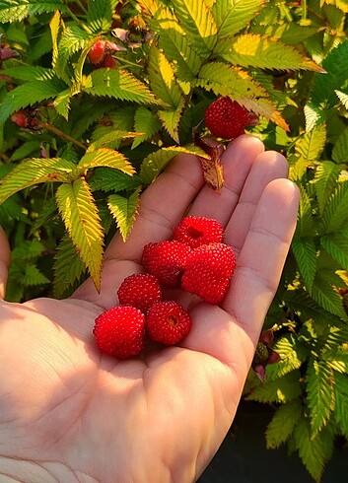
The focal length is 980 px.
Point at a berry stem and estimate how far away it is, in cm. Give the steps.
Pixel: (60, 133)
Opposite edges: (35, 119), (85, 147)
Span in pixels = √((85 - 35)² + (147 - 119)²) = 57 px
Physical span ≈ 2.2 cm
Depth = focal length × physical span / span in pixels = 980 × 2.2 / 57 = 37.8 cm
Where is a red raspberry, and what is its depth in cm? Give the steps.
Pixel: (209, 271)
Opposite edges: (200, 297), (220, 243)
Span in pixels = √((220 - 200)² + (297 - 243)²) = 58 px
Physical span ≈ 2.2 cm
Depth = focal length × physical span / span in pixels = 980 × 2.2 / 58 = 37.2 cm
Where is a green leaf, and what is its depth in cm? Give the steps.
Pixel: (83, 225)
Opposite edges: (71, 184), (99, 291)
Span in pixels = √((99 - 71)² + (291 - 184)²) = 111 px
Physical span ≈ 4.0 cm
Depth = focal length × physical span / span in pixels = 980 × 4.0 / 111 = 35.3 cm
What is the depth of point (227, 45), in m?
0.377
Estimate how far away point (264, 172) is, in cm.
40.2
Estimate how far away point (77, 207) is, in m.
0.361
